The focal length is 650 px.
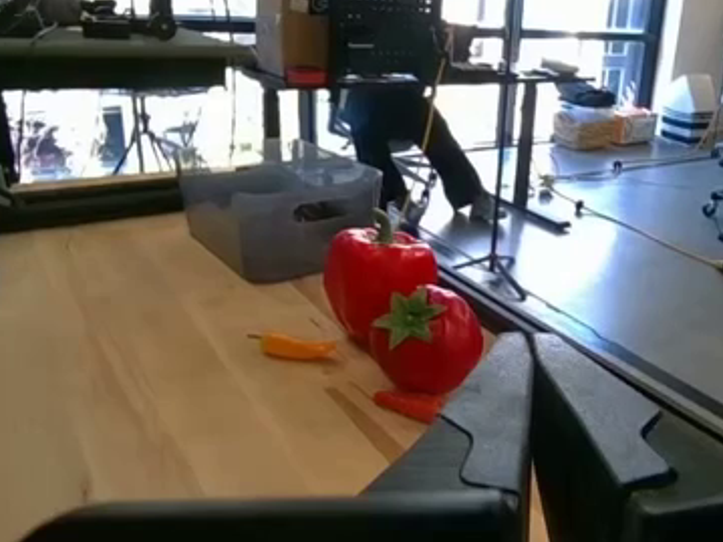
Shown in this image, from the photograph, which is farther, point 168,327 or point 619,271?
point 619,271

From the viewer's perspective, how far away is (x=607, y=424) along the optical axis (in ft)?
0.227

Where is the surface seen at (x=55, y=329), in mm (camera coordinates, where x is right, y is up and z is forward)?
(-214, -41, 511)

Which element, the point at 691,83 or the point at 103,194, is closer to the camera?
the point at 103,194

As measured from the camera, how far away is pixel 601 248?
119.24 inches

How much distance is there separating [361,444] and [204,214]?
337 mm

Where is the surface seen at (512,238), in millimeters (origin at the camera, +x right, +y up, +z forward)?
(767, 162, 3217)

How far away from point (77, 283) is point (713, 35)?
18.210ft

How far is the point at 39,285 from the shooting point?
0.588m

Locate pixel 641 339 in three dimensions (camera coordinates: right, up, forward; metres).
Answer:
(0.999, -0.247, 2.205)

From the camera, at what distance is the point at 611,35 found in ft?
15.517

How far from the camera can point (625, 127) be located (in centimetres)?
483.7

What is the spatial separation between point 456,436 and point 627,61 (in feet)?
18.130

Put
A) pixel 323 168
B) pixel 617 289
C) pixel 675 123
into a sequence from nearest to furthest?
1. pixel 323 168
2. pixel 617 289
3. pixel 675 123

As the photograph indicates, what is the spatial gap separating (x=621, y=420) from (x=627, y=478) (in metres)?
0.012

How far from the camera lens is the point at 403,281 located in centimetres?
44.7

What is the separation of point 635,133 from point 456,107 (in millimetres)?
2009

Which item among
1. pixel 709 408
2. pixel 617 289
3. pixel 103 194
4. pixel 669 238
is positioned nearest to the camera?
pixel 103 194

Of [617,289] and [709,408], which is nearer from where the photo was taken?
[709,408]

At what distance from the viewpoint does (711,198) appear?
354.6cm

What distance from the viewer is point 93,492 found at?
0.350 meters

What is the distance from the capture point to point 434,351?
38.9 cm

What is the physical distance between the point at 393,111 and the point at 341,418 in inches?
102.56
